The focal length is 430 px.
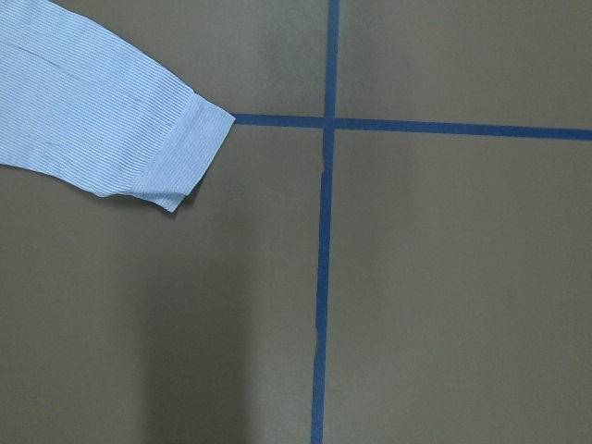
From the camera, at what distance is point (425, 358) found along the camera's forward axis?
368 millimetres

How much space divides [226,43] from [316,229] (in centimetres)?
18.9

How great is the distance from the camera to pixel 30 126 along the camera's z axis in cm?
38.3

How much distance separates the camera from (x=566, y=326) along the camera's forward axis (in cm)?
37.2

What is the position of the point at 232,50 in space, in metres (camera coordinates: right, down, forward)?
(-0.059, -0.156, 0.391)

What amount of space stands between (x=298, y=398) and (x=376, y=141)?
0.234 metres

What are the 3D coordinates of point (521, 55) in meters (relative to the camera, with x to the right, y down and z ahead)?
(0.206, -0.152, 0.392)

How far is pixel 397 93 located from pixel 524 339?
244 millimetres

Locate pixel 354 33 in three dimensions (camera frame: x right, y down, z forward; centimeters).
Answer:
(5.3, -17.2, 39.2)

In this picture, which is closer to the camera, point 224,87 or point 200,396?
point 200,396

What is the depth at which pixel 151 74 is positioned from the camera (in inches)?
15.15

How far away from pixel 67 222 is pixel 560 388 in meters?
0.452

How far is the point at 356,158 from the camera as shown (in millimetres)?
382

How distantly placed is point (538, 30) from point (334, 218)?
0.259 m

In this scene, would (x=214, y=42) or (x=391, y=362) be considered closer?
(x=391, y=362)

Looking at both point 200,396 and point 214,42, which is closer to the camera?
point 200,396

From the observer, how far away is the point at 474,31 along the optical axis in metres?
0.393

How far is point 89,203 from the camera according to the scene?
378 mm

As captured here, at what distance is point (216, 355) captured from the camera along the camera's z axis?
1.202 ft

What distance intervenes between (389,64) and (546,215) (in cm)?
19.4

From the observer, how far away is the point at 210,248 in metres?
0.375
